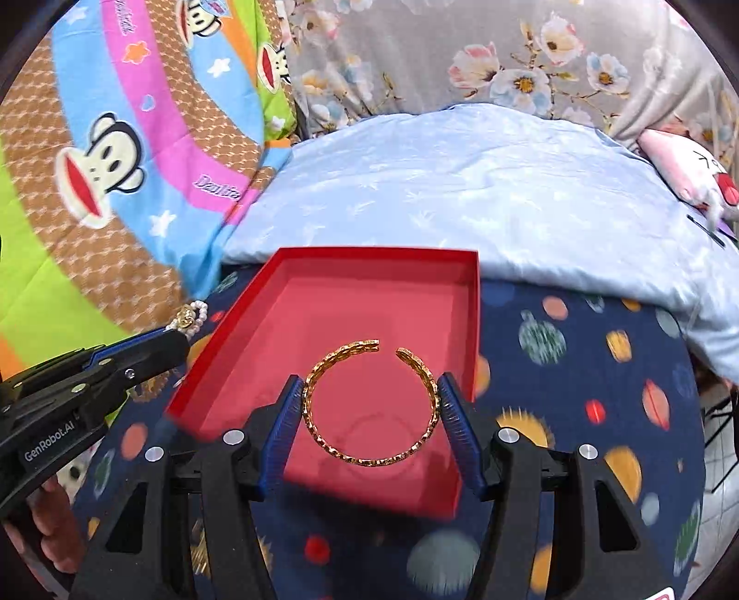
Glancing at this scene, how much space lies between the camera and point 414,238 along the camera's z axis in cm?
33.8

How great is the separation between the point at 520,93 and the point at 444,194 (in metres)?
0.714

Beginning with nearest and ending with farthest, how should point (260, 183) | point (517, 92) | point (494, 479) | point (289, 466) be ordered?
point (494, 479)
point (289, 466)
point (260, 183)
point (517, 92)

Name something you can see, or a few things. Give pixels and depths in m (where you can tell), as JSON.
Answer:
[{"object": "planet-print bedspread", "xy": [578, 369], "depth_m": 0.212}, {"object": "open gold bangle", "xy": [370, 406]}]

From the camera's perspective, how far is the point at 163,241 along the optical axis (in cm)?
39.0

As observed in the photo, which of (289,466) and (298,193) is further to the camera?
(298,193)

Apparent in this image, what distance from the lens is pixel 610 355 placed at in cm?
21.2

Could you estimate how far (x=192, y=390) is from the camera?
226mm

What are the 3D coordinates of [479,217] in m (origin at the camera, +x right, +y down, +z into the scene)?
(0.143, -0.124, 0.347)

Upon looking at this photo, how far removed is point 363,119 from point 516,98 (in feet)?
1.852

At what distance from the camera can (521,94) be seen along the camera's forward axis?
2.141 ft

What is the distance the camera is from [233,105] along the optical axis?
0.511 meters

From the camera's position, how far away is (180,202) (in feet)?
1.393

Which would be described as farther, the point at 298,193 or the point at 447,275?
the point at 298,193

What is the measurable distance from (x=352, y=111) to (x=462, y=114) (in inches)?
16.44

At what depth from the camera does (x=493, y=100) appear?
0.714 metres

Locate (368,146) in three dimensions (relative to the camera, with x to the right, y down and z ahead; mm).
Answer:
(-7, -435, 669)

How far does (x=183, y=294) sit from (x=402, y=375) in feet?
1.128
